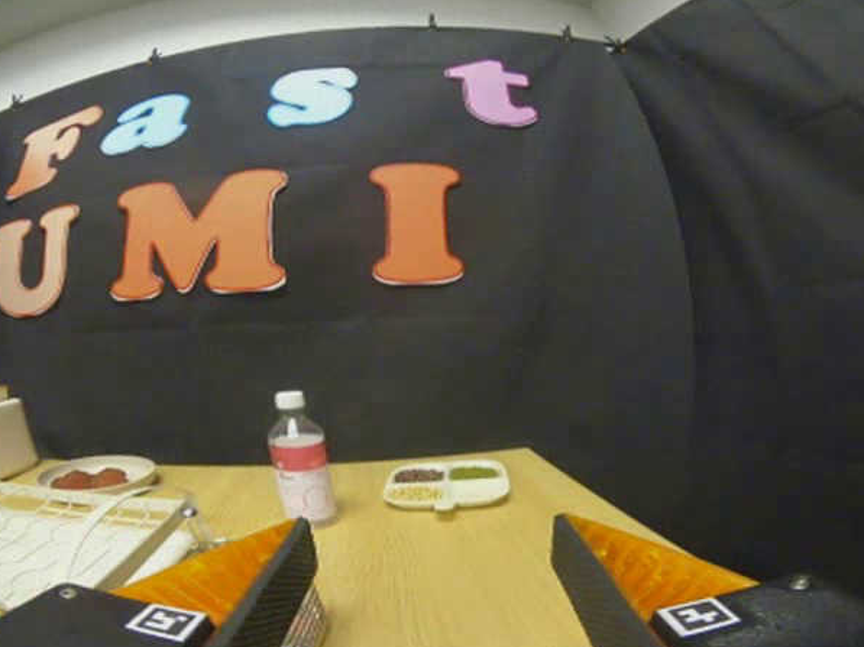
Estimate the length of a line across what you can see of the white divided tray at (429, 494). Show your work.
Actual span ≈ 16.0 cm
Edge pixels: (382, 490), (509, 479)
Apparent span = √((509 - 382)² + (490 - 479)²) = 127 px
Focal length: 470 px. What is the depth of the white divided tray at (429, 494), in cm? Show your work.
Depth = focal length · actual span / apparent span = 470 · 16.0 / 127 = 59.2 cm
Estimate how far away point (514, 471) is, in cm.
67.3
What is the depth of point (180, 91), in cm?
72.7
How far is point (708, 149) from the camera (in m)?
0.626
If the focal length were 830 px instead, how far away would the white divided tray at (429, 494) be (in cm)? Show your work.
Depth = focal length · actual span / apparent span = 830 · 16.0 / 127 = 104.6 cm
